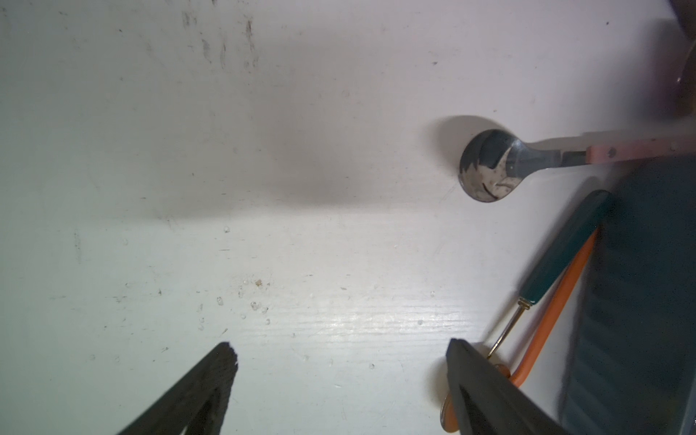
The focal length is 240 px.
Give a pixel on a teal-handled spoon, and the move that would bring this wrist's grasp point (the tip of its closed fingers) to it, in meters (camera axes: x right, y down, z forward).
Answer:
[560, 248], offset (0.145, -0.029, 0.068)

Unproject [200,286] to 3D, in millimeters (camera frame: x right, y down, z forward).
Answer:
(-93, 43, 156)

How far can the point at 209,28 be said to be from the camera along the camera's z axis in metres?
0.135

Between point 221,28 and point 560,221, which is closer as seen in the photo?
point 221,28

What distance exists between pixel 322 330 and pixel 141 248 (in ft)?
0.406

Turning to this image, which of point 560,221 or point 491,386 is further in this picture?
point 560,221

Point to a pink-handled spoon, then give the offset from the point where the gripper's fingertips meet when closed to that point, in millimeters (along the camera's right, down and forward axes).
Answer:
[489, 165], offset (77, -75, 34)

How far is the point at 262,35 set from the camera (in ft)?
0.451

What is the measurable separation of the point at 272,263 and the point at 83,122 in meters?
0.129

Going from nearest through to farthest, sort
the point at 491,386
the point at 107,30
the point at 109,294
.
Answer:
1. the point at 491,386
2. the point at 107,30
3. the point at 109,294

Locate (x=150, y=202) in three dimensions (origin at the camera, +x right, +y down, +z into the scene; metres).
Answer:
(-0.117, -0.007, 0.146)

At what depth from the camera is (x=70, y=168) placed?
140 millimetres

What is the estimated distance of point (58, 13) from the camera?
0.422 ft

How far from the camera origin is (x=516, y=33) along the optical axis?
14.6 cm

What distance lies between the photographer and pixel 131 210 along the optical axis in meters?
0.146

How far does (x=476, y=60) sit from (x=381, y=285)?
14.4 centimetres

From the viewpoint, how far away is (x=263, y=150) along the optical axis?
0.146 meters

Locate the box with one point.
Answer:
(639, 282)

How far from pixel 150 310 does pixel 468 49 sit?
249 mm

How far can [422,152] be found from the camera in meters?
0.153
